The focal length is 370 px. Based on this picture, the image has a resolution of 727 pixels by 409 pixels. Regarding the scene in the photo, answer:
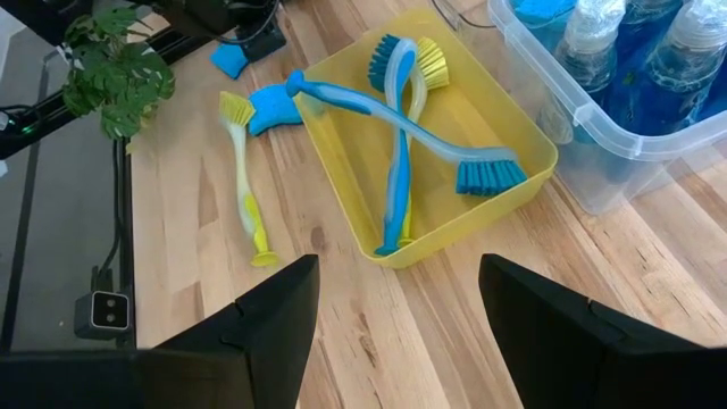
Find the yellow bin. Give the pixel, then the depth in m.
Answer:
[518,191], 0.311 m

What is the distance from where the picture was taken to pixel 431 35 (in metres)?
0.430

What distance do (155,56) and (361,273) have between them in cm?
47.0

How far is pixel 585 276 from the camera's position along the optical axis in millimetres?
319

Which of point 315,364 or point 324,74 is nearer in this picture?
point 315,364

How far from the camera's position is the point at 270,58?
0.571 meters

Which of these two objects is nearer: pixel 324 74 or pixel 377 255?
pixel 377 255

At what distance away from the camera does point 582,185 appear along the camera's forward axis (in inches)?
12.89

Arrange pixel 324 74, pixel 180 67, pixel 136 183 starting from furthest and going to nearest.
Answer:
pixel 180 67 > pixel 136 183 > pixel 324 74

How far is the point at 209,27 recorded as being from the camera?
15.69 inches

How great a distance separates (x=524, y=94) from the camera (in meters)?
0.336

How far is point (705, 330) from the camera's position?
0.279 m

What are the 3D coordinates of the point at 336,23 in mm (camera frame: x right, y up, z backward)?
(-51, 271, -557)

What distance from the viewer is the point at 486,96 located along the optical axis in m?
0.378

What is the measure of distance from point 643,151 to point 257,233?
0.360 m

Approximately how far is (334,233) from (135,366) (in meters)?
0.377

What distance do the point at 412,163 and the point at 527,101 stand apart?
132mm

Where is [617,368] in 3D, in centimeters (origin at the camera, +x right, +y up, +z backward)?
(3.8, -2.5, -5.6)
